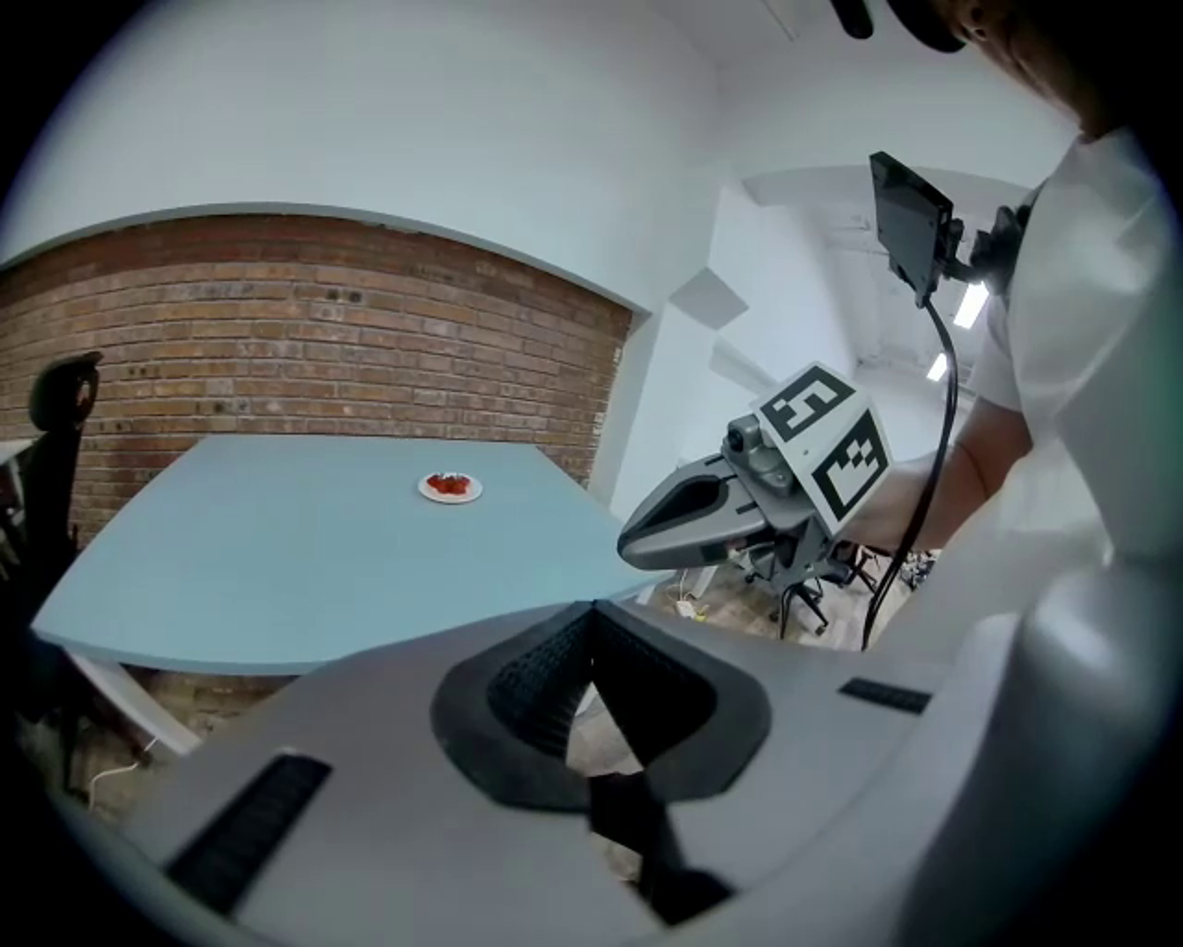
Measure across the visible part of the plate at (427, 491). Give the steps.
Real size ≈ 15.1 cm
Opposite edges: (418, 488), (481, 488)
Apparent size = 481 − 418 = 63 px
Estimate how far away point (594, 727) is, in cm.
79.6
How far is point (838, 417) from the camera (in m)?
0.123
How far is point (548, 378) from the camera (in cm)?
109.5
